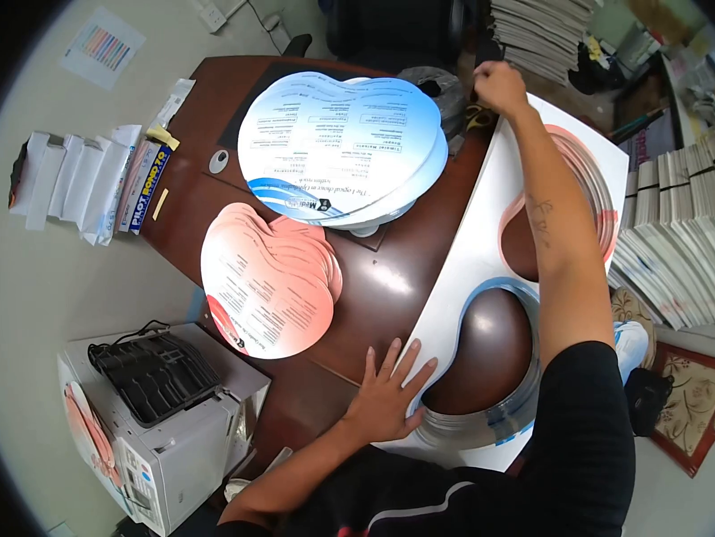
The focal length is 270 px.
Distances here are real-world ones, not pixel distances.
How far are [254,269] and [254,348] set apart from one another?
146 millimetres

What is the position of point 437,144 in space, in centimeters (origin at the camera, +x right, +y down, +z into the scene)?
(10.1, -16.4, 32.1)

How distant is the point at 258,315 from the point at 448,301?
13.02 inches

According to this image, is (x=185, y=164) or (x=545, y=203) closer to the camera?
(x=545, y=203)

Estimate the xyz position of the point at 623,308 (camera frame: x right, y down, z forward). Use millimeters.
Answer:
(971, 133, 640)

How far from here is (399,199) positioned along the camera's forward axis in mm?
332

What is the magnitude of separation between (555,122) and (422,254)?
0.378 metres

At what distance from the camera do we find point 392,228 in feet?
1.753

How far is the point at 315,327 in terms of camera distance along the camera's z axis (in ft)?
1.501

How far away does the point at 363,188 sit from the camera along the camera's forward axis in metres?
0.327

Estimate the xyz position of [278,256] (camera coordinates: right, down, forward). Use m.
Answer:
(-0.143, -0.023, 0.479)

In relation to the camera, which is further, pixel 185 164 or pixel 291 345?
pixel 185 164

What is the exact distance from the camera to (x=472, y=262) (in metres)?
0.380

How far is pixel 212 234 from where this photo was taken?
510mm

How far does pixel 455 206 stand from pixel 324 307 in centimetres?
34.0

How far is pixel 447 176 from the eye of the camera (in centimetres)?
53.1

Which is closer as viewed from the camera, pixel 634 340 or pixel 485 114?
pixel 485 114

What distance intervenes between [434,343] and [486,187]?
10.02 inches

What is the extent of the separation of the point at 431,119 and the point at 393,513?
1.538 ft

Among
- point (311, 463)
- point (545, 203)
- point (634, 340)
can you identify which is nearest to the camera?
point (545, 203)

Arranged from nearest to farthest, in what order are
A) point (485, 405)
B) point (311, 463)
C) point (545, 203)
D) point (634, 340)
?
point (545, 203) → point (311, 463) → point (485, 405) → point (634, 340)

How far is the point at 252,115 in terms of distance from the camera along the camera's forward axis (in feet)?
1.201

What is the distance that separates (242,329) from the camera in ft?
1.578
